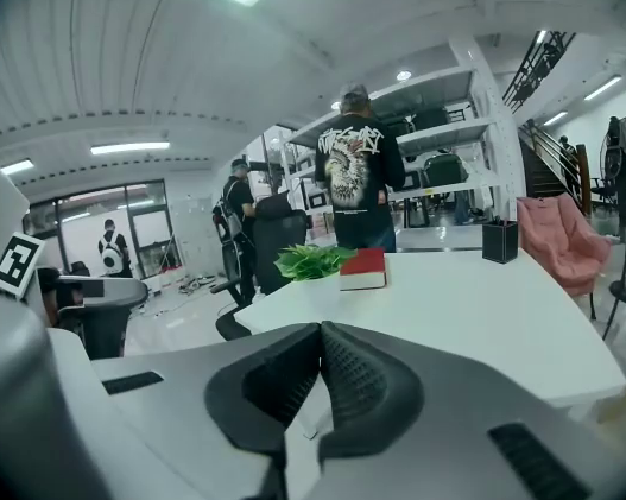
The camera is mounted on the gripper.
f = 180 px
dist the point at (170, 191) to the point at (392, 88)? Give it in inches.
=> around 185.1 inches
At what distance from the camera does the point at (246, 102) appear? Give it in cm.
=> around 214.0 centimetres
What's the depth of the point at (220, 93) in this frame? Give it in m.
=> around 1.775 metres
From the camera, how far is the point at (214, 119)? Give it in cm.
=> around 235.6 centimetres
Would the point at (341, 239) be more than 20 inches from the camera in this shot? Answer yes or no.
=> yes
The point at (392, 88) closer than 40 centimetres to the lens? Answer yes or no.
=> no
